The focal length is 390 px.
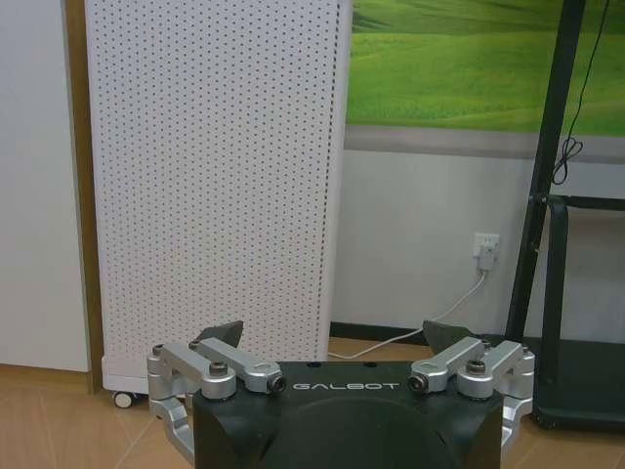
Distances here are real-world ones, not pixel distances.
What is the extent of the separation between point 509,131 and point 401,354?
833 millimetres

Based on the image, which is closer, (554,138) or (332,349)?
(554,138)

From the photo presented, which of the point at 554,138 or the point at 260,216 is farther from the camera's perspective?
the point at 554,138

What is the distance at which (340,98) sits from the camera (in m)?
0.78

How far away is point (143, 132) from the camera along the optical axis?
82.3 centimetres

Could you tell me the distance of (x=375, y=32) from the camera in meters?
1.22

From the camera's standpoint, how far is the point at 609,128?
1.22 m

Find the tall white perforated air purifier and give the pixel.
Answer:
(216,176)

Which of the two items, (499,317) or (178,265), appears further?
(499,317)

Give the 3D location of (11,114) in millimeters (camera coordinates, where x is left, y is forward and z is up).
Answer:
(693, 869, 289)

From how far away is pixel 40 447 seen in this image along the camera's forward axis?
2.752 ft

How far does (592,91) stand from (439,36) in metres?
0.51

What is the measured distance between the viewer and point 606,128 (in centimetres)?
122.4

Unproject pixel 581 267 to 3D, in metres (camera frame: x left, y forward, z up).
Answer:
(-0.922, 1.322, -0.089)

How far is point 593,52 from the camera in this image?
1.17 metres

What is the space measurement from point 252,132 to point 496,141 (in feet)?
2.84

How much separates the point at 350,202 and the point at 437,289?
17.58 inches

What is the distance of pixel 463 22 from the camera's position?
1.20 metres
